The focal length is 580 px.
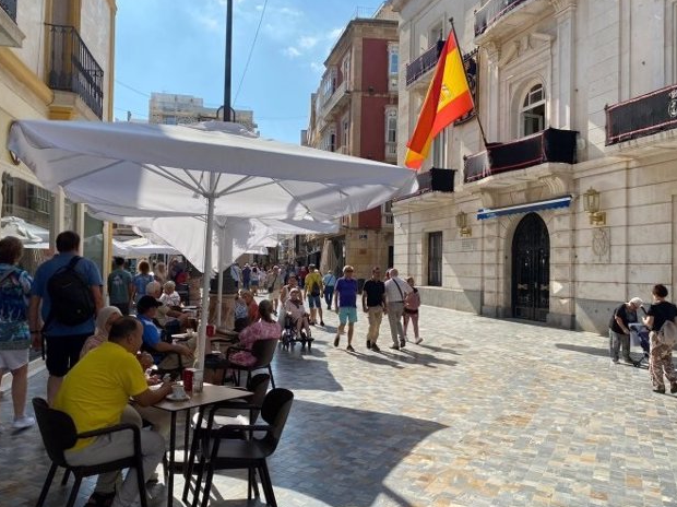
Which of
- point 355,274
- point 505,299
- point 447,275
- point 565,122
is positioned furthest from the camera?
point 355,274

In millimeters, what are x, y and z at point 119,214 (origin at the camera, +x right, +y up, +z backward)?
(-2692, 476, -7154)

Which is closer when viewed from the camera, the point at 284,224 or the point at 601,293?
the point at 284,224

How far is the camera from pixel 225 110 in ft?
40.6

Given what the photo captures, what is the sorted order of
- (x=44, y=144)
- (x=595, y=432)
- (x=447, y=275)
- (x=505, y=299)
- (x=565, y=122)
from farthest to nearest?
(x=447, y=275), (x=505, y=299), (x=565, y=122), (x=595, y=432), (x=44, y=144)

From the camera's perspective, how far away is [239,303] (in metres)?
9.71

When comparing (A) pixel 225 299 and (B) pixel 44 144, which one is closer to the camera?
(B) pixel 44 144

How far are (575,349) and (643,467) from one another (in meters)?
7.25

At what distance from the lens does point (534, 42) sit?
55.6 feet

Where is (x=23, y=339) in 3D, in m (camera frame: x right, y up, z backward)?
(-2.94, -0.80, -5.43)

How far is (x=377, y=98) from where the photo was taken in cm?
3679

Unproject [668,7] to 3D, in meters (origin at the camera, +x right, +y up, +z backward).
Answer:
(7.12, 5.31, -12.49)

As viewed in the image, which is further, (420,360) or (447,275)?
(447,275)

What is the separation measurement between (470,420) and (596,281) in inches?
373

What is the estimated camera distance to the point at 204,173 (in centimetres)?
521

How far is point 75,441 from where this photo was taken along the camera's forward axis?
325 centimetres

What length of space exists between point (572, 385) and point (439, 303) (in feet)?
45.8

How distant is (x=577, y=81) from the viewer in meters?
15.3

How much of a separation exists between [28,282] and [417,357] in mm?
6981

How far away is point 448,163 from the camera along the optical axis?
2208 cm

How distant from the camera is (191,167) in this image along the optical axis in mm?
3453

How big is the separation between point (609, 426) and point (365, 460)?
2.91m

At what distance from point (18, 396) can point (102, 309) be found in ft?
4.35
